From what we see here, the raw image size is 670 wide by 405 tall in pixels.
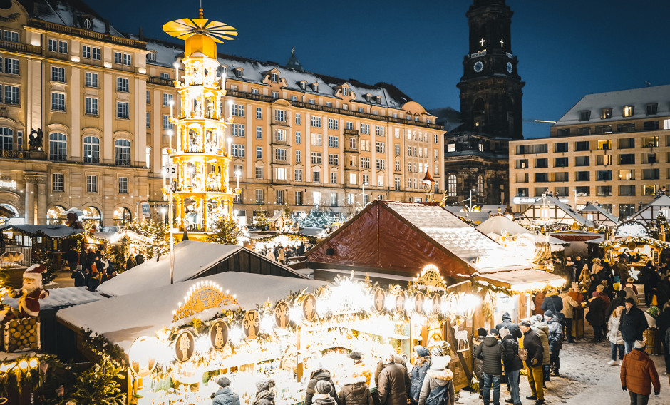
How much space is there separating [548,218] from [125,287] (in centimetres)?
3006

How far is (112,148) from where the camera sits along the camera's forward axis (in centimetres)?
4572

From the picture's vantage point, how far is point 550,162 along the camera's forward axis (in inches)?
2849

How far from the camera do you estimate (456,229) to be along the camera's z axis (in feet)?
39.9

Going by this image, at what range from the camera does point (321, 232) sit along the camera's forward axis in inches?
1204

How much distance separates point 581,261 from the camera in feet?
75.9

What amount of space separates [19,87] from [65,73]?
12.7ft

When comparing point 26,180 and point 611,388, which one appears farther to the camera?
point 26,180

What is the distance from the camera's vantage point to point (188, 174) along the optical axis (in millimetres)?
16328

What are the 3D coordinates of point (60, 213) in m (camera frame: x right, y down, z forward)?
(-23.32, 0.94, 42.16)

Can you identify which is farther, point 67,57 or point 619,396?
point 67,57

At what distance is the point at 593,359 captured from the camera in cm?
1239

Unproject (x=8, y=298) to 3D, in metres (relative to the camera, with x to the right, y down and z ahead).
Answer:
(-5.12, 1.50, 7.78)

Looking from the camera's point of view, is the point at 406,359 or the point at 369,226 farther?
the point at 369,226

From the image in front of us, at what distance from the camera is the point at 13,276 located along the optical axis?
10258 millimetres

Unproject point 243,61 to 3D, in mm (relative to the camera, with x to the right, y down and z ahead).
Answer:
(-11231, -17261, 60906)

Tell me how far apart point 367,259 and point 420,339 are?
3047 millimetres

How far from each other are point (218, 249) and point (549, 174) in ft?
234

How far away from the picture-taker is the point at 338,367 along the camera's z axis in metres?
8.88

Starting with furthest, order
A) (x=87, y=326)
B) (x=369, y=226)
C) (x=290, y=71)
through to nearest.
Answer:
1. (x=290, y=71)
2. (x=369, y=226)
3. (x=87, y=326)

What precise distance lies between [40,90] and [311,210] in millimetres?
29045

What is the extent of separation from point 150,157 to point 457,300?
47141 mm

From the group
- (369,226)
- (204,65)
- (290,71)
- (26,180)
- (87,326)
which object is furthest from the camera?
(290,71)
